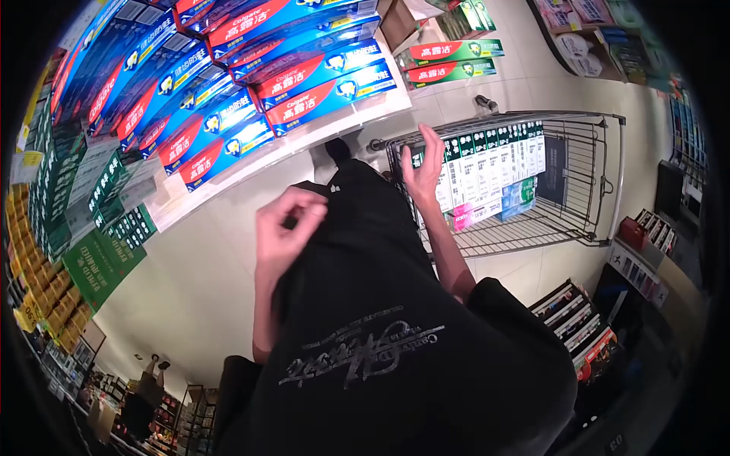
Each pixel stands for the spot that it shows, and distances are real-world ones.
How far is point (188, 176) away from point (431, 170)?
1.620ft

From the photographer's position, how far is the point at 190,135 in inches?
12.34

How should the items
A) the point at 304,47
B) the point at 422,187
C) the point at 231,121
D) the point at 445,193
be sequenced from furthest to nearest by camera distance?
the point at 445,193 → the point at 422,187 → the point at 231,121 → the point at 304,47

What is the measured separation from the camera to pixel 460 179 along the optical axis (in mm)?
645

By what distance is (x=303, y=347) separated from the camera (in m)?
0.226

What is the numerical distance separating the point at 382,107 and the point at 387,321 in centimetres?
43.9

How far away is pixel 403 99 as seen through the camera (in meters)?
0.452

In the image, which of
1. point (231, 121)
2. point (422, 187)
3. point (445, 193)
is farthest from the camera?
point (445, 193)

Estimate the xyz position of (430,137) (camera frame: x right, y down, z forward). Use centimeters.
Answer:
(12.0, -17.5, 37.0)

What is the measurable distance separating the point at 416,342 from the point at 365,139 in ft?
4.067

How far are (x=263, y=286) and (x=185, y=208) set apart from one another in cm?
43.3

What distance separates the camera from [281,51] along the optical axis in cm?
24.5

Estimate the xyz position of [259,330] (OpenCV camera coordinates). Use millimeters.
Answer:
(-161, 148, 323)

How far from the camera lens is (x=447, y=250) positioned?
42.6 centimetres

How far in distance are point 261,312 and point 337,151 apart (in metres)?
1.190

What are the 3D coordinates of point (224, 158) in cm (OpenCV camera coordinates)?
(-27.1, -15.5, 38.8)

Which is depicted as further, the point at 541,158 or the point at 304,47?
the point at 541,158

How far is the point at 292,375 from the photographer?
198 mm

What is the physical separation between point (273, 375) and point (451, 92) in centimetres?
157.1

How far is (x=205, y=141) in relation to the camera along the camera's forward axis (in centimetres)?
32.9

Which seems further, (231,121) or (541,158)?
(541,158)

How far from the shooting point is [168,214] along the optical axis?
50.1 cm

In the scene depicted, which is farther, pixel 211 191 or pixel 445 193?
pixel 445 193
